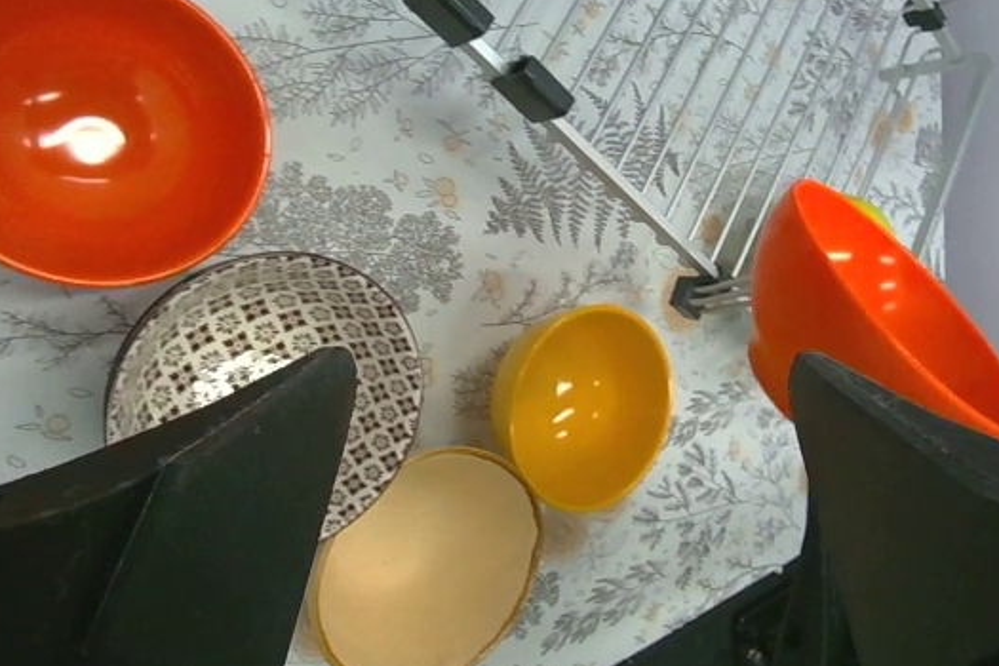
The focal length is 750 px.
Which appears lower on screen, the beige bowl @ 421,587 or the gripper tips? The beige bowl @ 421,587 is lower in the image.
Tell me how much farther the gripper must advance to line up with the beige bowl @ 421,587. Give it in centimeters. About 3.9 centimeters, forward only.
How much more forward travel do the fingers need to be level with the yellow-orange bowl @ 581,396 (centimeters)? 14.2 centimeters along the approach axis.
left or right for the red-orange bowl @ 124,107 Left, that's it.
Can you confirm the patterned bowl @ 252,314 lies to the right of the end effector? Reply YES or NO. NO
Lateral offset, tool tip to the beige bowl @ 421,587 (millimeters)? 79 millimeters to the left, approximately.
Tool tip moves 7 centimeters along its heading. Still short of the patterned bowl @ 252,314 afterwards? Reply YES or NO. YES
